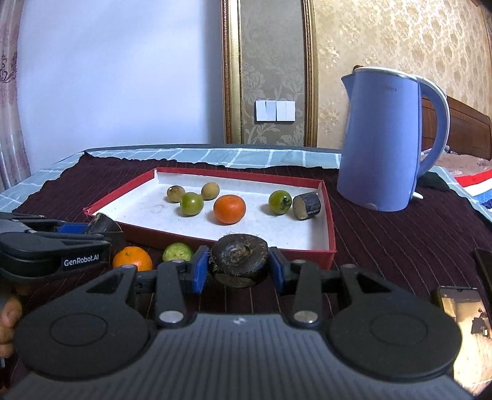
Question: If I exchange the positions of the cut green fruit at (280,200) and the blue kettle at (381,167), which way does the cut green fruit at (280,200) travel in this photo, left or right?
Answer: right

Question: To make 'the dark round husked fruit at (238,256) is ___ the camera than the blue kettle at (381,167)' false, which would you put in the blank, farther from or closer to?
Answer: farther from

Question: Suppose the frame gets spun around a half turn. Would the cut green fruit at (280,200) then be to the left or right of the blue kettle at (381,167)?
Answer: right

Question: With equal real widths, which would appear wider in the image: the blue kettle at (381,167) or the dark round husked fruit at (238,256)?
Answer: the dark round husked fruit

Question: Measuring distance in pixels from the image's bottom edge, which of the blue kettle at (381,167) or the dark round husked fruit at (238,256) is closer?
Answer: the dark round husked fruit

